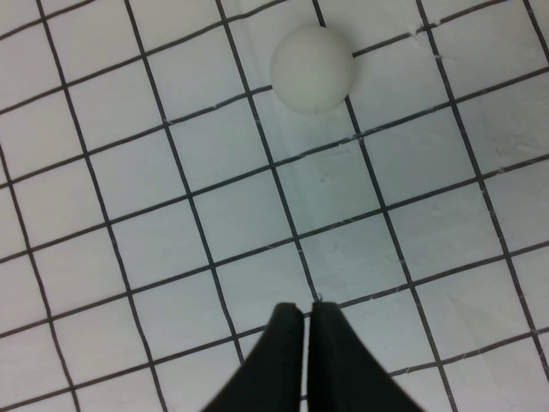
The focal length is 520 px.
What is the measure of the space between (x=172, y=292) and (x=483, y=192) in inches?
6.53

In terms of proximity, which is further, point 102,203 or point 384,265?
point 102,203

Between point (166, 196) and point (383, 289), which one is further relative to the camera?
point (166, 196)

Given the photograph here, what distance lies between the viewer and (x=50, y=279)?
287mm

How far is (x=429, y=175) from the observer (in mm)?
253

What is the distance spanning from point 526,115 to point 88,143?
0.225 m

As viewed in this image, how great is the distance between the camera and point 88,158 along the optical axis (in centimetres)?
28.5

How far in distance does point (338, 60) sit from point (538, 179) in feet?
0.365

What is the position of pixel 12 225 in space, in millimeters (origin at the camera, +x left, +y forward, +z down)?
(144, 292, 11)

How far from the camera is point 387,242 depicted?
0.255m

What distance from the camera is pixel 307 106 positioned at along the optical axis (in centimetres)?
25.0

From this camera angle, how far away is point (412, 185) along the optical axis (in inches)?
10.00

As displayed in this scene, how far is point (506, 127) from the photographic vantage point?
0.810 feet

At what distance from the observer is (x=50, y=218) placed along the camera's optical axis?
11.33 inches

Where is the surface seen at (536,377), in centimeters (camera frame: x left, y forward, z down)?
(-12.5, 24.2, 8.2)

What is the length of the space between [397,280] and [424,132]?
0.075 metres

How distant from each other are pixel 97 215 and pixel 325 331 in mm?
213

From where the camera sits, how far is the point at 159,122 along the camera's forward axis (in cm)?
27.8

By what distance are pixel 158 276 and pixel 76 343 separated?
58 millimetres

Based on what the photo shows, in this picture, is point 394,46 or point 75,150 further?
point 75,150

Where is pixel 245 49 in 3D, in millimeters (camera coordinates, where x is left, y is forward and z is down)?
(15, 271, -81)
